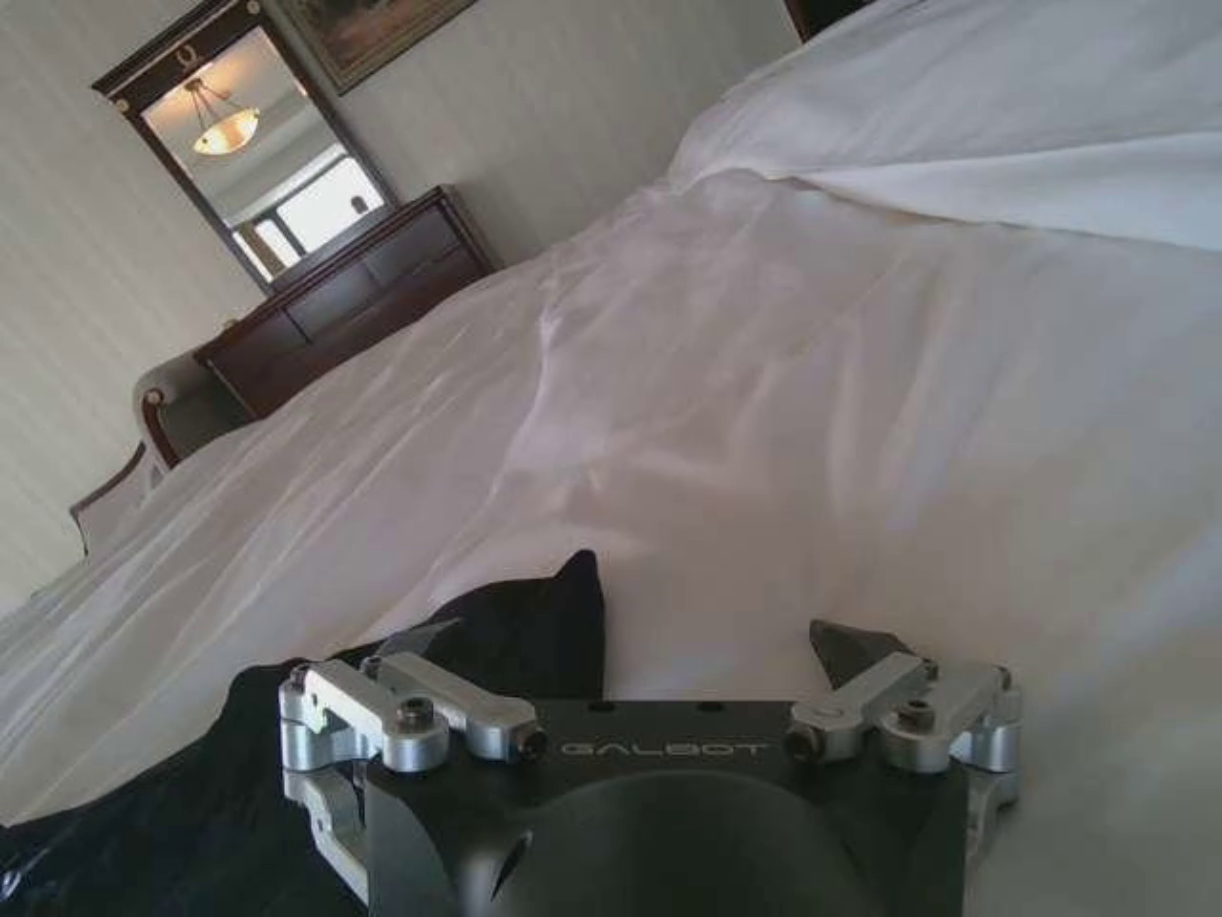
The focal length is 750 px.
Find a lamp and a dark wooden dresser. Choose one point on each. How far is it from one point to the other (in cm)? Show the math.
Lamp: at (231, 132), depth ≈ 294.5 cm
Dark wooden dresser: at (422, 253), depth ≈ 276.4 cm
Offset across the image ≈ 96.9 cm
Depth offset = 294.5 − 276.4 = 18.1 cm
Total distance = √(offset across the image² + depth offset²) = √(96.9² + 18.1²) = 98.6 cm
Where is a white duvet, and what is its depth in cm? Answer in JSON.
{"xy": [804, 390], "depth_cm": 26.6}
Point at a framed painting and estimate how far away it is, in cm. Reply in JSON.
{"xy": [354, 37], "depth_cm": 288.9}
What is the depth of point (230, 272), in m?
3.152
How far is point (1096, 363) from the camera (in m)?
0.189
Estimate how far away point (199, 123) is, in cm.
292.1
